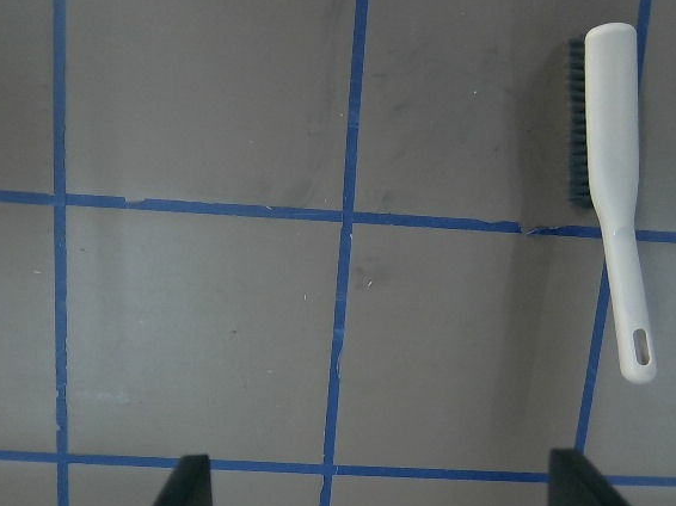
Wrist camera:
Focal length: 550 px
depth reading for the brush (centimeters): 41.9
Fingers up or down in cam image for the brush: up
the brush side relative to gripper (left/right): right
